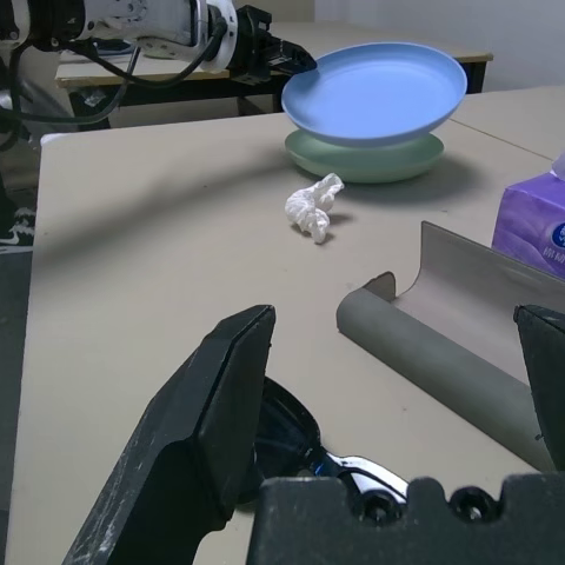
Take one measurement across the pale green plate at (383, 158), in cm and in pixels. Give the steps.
Real span ~ 16.4 cm
Opposite edges: (289, 155), (436, 160)
Apparent span = sqrt((436 - 289)**2 + (160 - 155)**2) = 147 px
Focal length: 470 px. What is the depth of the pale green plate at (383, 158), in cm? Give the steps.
Depth = focal length * real span / apparent span = 470 * 16.4 / 147 = 52.4 cm
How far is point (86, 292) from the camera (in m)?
0.32
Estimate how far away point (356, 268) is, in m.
0.36
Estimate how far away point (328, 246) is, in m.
0.40
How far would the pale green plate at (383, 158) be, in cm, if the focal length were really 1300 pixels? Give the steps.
Depth = focal length * real span / apparent span = 1300 * 16.4 / 147 = 145.0 cm
